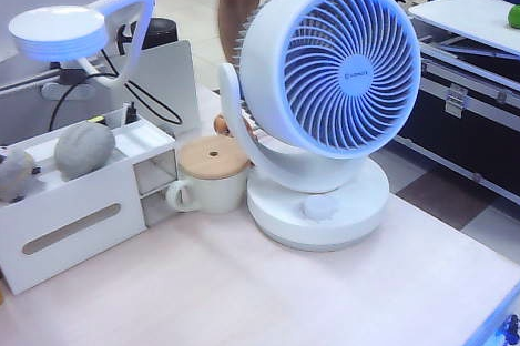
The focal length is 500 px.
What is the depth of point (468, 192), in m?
2.034
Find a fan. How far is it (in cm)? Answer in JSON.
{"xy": [328, 57], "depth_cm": 54.9}
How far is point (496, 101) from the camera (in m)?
1.765
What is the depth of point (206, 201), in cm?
70.8
